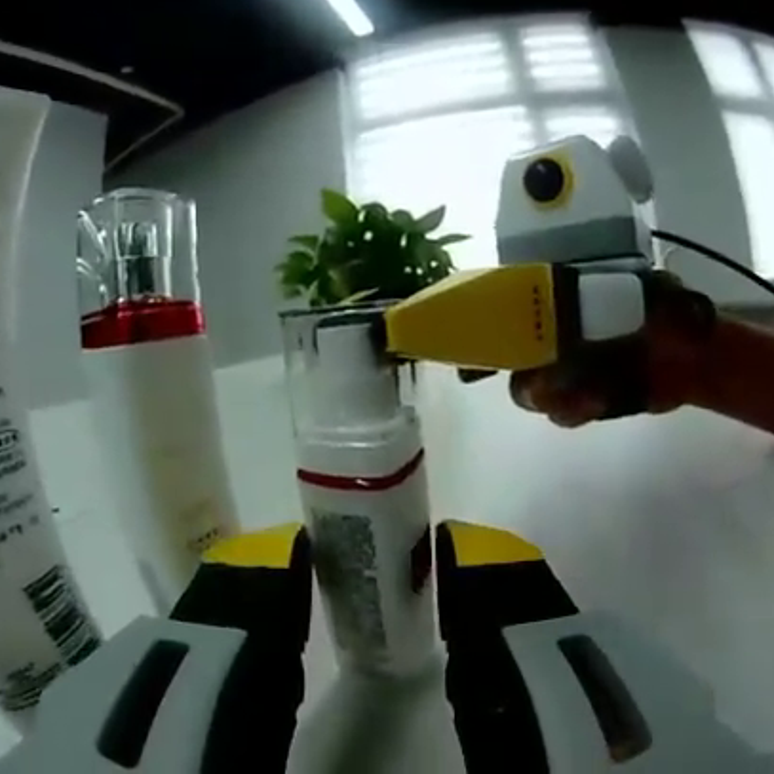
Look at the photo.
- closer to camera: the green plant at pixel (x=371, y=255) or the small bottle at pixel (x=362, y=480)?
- The small bottle is closer to the camera.
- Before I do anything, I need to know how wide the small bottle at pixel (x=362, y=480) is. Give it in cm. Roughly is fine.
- 3 cm wide.
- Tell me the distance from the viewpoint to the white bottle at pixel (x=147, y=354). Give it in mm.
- About 105 mm.
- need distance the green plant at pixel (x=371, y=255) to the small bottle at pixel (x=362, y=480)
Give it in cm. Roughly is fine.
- I'd say 65 cm.
